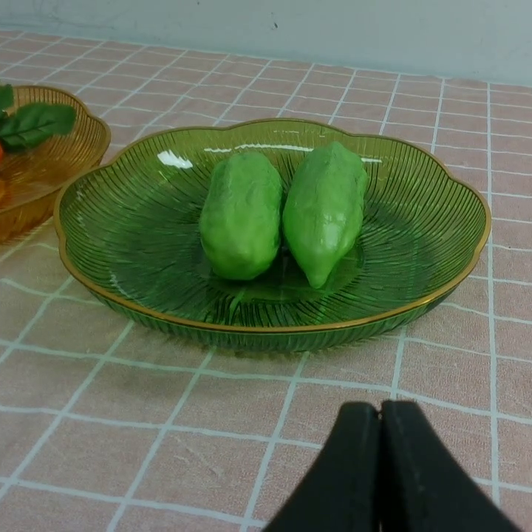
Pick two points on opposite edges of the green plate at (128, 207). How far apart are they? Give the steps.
True size ≈ 23.4 cm
Opposite edges: (58, 235), (488, 235)
Size in the image = 488 − 58 = 430 px
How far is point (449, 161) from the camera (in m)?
0.55
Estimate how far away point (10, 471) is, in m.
0.28
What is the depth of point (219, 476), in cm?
28.2
